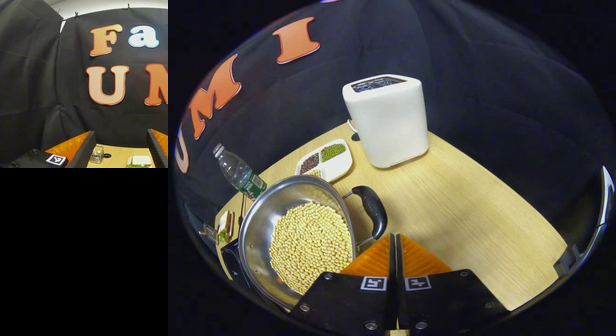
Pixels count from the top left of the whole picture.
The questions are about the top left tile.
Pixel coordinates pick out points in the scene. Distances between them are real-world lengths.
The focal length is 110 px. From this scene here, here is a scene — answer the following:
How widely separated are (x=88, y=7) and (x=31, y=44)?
145.9 cm

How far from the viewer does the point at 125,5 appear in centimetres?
79.2

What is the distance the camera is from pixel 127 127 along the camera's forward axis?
26.76 inches

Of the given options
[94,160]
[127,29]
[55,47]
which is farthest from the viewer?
[55,47]

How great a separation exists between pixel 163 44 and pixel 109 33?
45.0 centimetres

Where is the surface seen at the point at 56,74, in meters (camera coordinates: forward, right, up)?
(1.019, -0.266, 0.098)

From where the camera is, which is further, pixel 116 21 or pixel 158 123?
pixel 116 21

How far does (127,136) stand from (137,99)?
0.332 meters

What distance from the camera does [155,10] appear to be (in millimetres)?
606

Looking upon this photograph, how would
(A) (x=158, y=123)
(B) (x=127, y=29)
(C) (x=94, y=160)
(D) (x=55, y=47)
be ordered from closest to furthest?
(C) (x=94, y=160)
(A) (x=158, y=123)
(B) (x=127, y=29)
(D) (x=55, y=47)

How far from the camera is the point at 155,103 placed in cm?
58.5

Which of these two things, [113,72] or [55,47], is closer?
[113,72]

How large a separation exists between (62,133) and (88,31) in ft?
3.484

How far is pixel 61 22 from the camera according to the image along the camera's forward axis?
1.048m

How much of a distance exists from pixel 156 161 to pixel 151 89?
2.143ft

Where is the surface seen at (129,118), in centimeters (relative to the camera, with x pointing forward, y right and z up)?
(67.7, 30.1, -27.6)

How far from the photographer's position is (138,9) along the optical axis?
687 millimetres

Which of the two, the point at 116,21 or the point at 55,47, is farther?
the point at 55,47

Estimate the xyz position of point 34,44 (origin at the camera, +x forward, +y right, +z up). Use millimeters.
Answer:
(745, -407, 331)

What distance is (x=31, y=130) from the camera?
663 mm

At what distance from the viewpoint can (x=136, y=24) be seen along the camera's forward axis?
68.6 cm

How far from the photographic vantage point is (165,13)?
55.7cm

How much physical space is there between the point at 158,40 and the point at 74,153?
85.1 cm
